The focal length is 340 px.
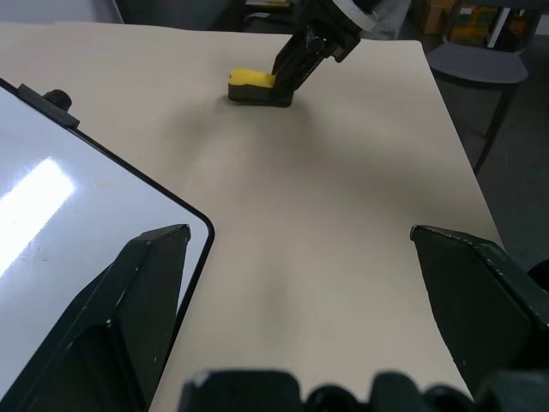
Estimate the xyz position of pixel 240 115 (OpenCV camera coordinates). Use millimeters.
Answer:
(-38, -102, 372)

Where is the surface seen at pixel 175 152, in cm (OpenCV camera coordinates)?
(-9.5, -5.3, 32.3)

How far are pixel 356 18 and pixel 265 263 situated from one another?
227mm

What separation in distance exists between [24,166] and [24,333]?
8.1 cm

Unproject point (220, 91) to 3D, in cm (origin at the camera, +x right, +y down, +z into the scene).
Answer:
(-6.5, -14.1, 40.8)

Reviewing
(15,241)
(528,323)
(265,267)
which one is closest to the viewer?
(528,323)

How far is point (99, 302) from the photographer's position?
2.40 inches

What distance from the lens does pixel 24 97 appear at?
0.18m

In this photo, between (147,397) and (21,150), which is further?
(21,150)

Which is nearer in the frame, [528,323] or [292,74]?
[528,323]

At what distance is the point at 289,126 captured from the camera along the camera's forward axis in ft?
1.18

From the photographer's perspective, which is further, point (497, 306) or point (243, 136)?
point (243, 136)

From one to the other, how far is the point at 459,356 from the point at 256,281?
0.16 meters

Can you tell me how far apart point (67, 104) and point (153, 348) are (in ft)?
0.62

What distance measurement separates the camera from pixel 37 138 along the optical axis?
175mm

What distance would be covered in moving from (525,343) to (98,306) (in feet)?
0.25

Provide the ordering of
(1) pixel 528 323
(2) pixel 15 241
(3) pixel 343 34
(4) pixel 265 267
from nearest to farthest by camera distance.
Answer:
(1) pixel 528 323
(2) pixel 15 241
(4) pixel 265 267
(3) pixel 343 34

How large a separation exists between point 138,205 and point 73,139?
5.1cm

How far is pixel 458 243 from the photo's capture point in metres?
0.08

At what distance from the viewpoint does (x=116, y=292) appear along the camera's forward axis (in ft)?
0.20

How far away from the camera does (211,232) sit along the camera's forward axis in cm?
22.1

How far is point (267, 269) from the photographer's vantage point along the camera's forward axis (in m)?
0.23

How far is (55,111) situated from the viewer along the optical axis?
0.19 metres
